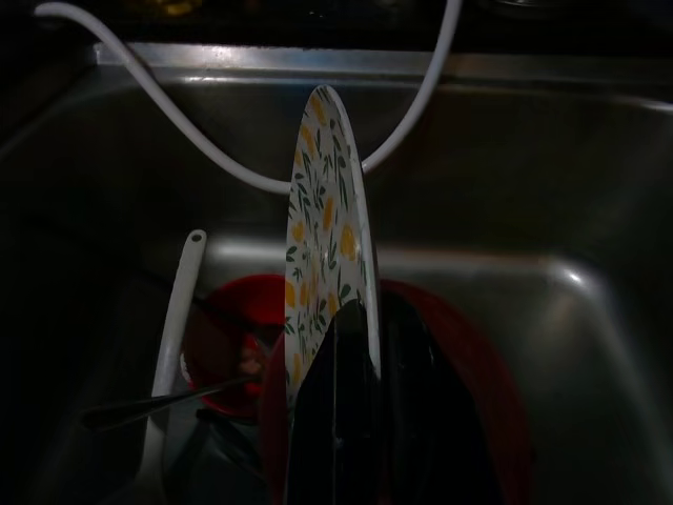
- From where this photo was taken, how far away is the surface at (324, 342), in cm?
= 8.3
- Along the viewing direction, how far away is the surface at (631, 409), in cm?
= 33.7
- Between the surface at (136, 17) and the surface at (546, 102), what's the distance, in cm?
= 33.7
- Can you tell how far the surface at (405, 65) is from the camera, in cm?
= 33.9
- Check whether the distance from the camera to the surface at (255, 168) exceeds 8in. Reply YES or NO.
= YES
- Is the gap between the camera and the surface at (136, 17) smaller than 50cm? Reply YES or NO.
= YES
